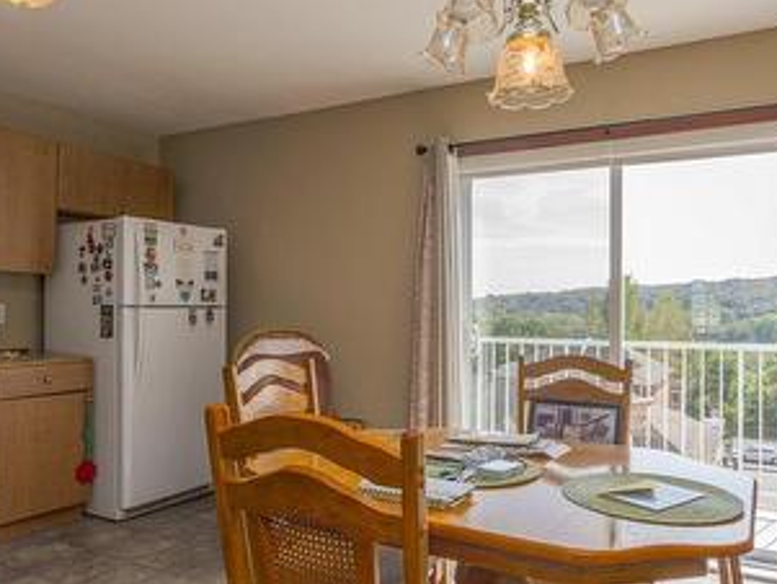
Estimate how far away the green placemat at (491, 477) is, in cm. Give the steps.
Opposite edges: (426, 473), (542, 473)
Physical size ≈ 30.4 cm
Apparent size = 542 - 426 = 116 px
Focal length ≈ 690 px
Depth = focal length · physical size / apparent size = 690 · 30.4 / 116 = 180.8 cm
